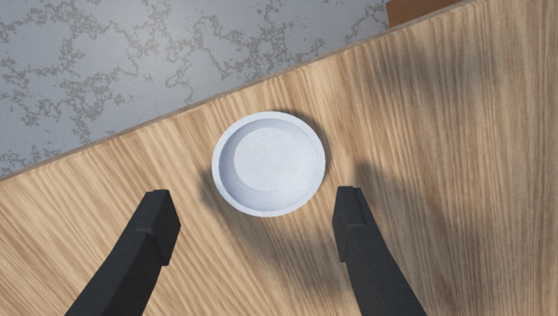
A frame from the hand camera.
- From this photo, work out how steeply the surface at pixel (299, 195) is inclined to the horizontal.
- 62°
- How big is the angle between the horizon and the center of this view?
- 69°
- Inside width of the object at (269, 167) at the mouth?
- 5 centimeters
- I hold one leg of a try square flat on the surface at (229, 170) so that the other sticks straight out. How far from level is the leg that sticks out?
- 41°
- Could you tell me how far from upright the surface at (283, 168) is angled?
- 90°
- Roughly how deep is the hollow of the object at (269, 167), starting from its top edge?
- 1 centimeter
